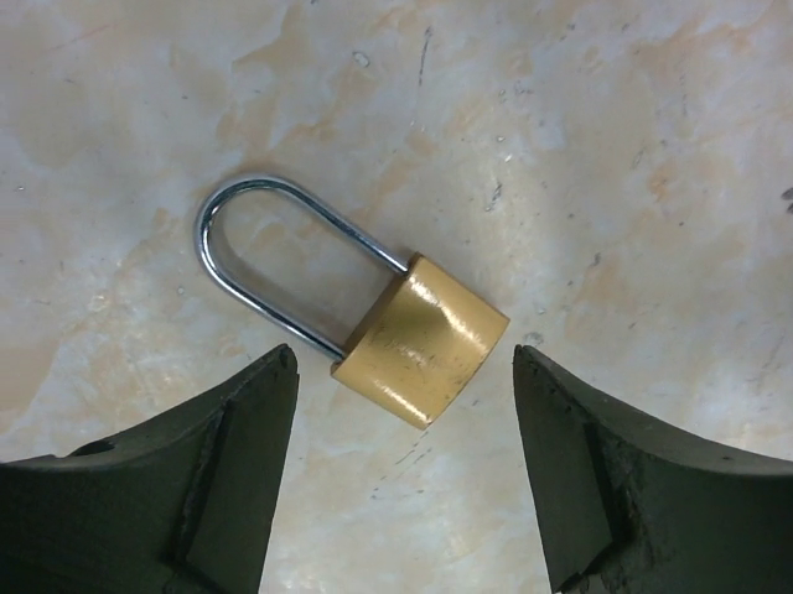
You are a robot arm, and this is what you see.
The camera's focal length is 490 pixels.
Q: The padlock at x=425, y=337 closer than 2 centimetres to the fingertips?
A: no
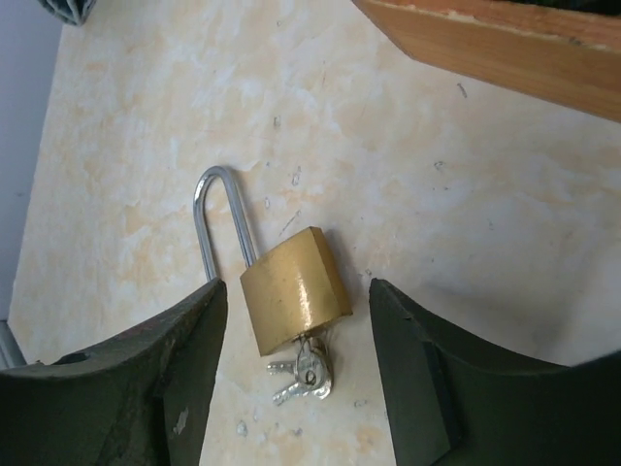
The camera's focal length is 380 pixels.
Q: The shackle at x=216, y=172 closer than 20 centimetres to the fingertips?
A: yes
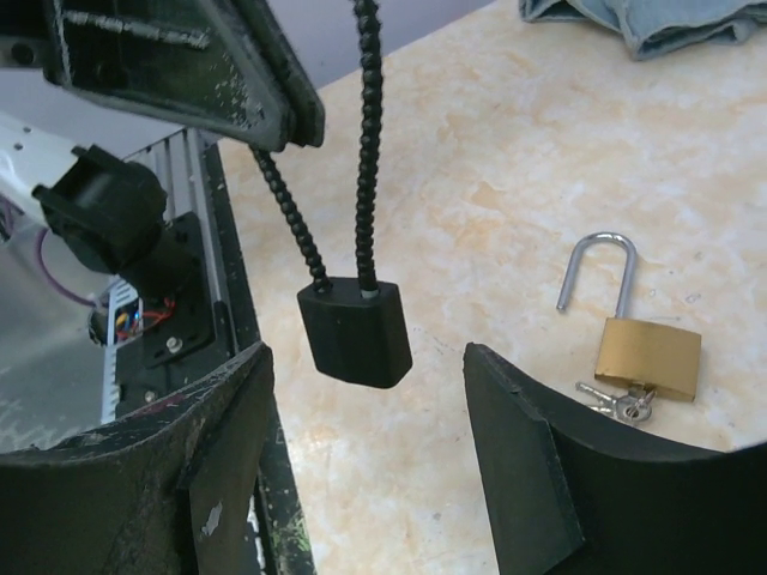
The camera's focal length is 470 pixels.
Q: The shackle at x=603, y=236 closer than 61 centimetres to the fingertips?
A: yes
